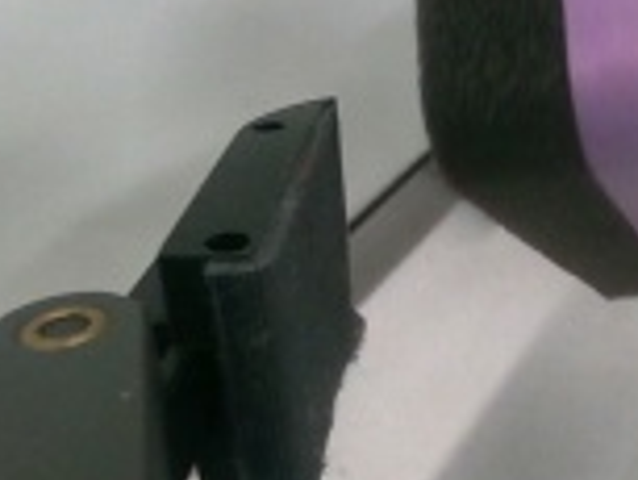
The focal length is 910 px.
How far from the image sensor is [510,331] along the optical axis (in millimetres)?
237

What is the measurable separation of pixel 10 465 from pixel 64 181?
0.193 meters

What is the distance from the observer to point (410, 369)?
22.7 cm

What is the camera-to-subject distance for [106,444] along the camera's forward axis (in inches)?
2.68

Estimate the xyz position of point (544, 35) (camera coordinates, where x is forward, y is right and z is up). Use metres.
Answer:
(0.092, 0.023, 0.021)

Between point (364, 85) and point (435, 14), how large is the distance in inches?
7.67

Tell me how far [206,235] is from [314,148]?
0.074ft

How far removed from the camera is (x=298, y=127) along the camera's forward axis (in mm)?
107

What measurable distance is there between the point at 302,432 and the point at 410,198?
0.575ft

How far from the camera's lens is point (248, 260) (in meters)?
0.082

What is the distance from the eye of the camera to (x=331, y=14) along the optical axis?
0.311m

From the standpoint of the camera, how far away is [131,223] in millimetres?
247

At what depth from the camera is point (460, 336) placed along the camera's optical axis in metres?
0.235

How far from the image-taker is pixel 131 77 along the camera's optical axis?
28.0 cm

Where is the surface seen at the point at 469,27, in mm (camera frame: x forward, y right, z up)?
(96, 16, 23)

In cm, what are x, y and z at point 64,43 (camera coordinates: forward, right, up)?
(28.5, -7.1, 5.7)
